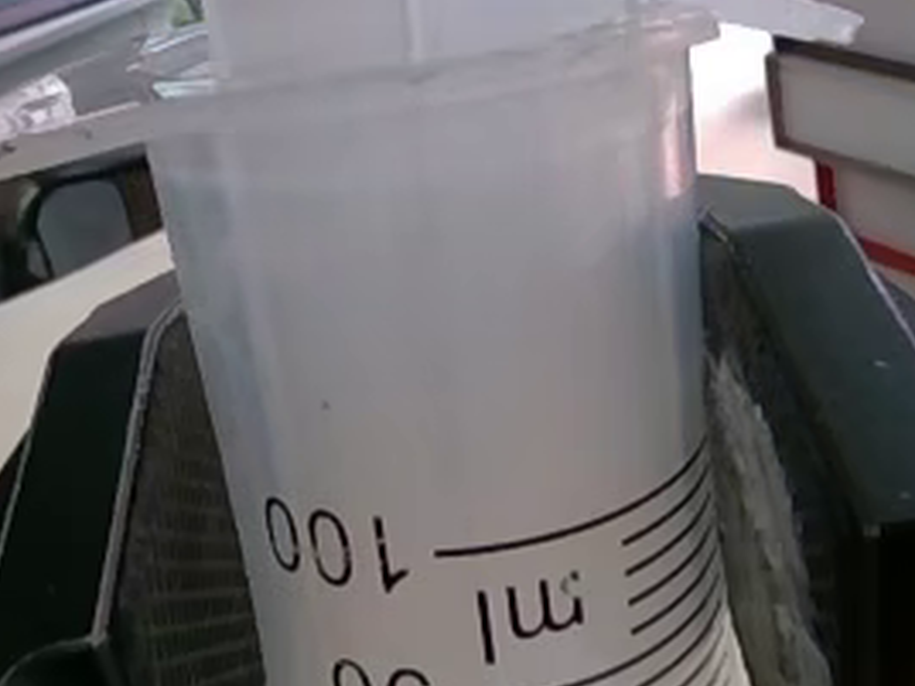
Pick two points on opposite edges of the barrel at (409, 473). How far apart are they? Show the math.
Actual span: about 2.9 cm
Opposite edges: (229, 502), (702, 427)
Span in pixels = sqrt((702 - 229)^2 + (502 - 427)^2) = 479 px
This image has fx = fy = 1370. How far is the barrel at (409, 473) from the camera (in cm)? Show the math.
Depth = focal length * actual span / span in pixels = 1370 * 2.9 / 479 = 8.3 cm
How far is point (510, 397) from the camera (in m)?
0.076
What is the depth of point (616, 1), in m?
0.076
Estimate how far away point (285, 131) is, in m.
0.073
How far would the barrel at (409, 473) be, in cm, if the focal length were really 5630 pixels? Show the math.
Depth = focal length * actual span / span in pixels = 5630 * 2.9 / 479 = 34.1 cm
